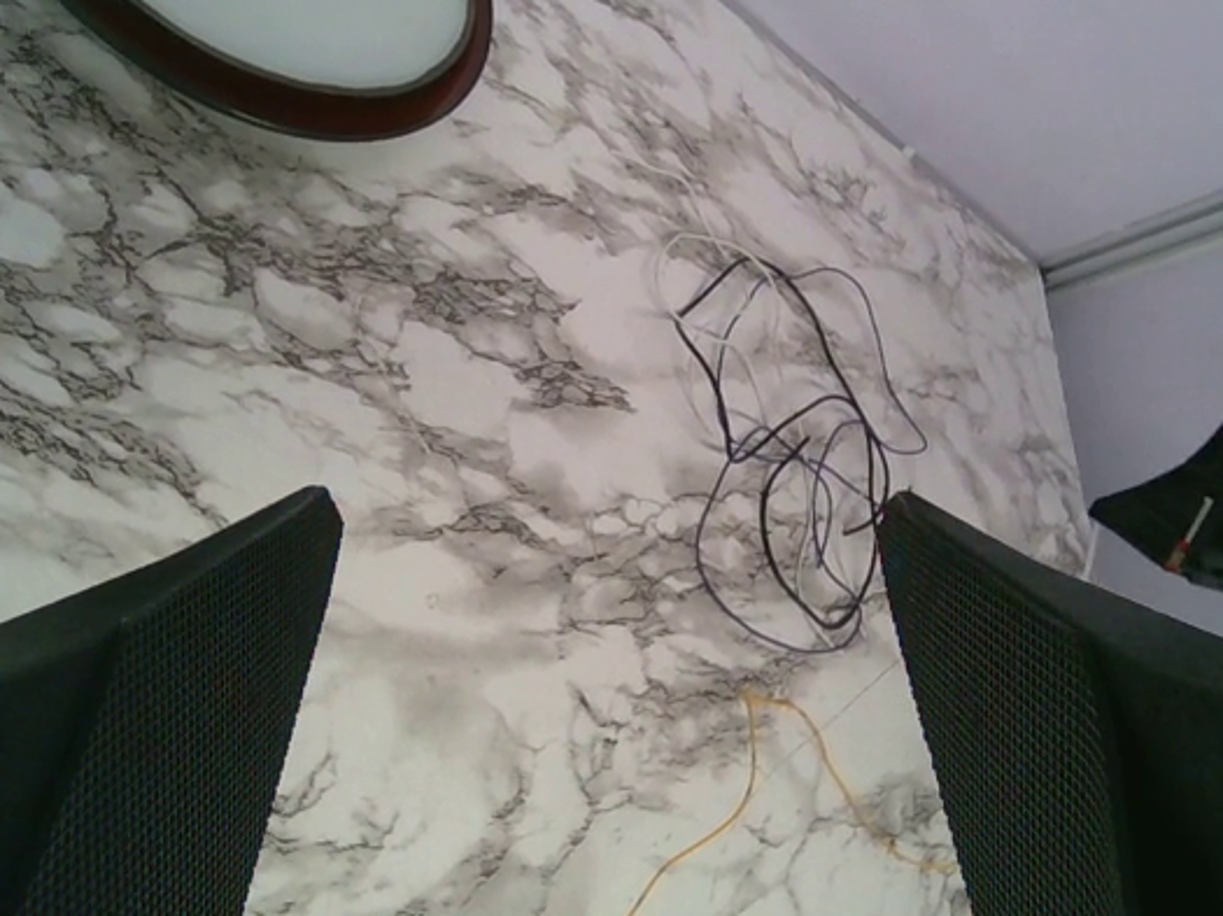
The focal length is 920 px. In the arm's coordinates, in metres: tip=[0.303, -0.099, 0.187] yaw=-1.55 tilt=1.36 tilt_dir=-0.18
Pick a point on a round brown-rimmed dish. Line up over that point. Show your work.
Round brown-rimmed dish: at (224, 85)
Going straight down, the gripper lands at: (181, 626)
Gap right in the image ~ -0.026 m, ignoring height (the point only appears right of the landing spot because of the viewpoint)
Gap up in the image ~ 0.172 m
Image right, in the arm's axes = (cos(yaw), sin(yaw)) = (cos(-1.55), sin(-1.55)) = (0.021, -1.000)
Image up, in the arm's axes = (-sin(yaw), cos(yaw)) = (1.000, 0.021)
Move = gap right * image right + gap up * image up = -0.026 * (0.021, -1.000) + 0.172 * (1.000, 0.021) = (0.171, 0.030) m
Target = tip + move = (0.303, -0.099) + (0.171, 0.030) = (0.474, -0.069) m
Length of the move = sqrt(0.171**2 + 0.030**2) = 0.174 m
Lined up to begin with (within 0.02 m)? 0.174 >= 0.02, so no
